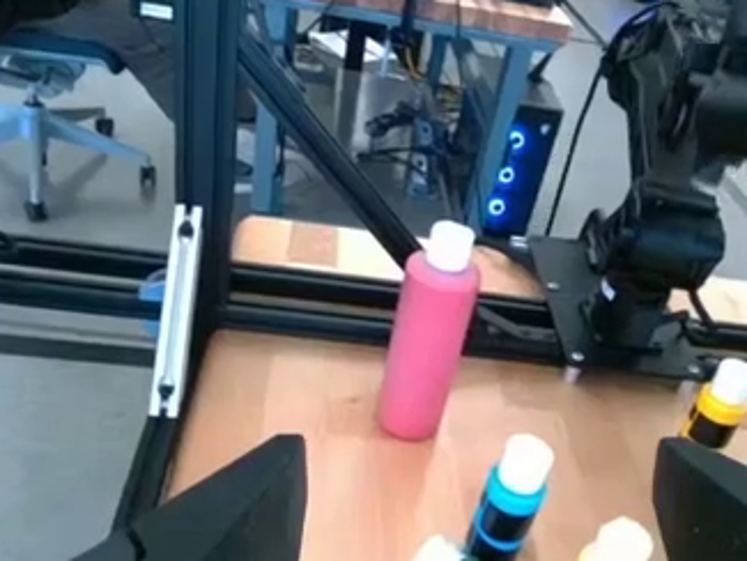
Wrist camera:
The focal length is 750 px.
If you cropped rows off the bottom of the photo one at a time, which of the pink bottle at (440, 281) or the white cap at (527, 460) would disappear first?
the white cap
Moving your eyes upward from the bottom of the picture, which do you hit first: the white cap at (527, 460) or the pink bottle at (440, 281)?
the white cap
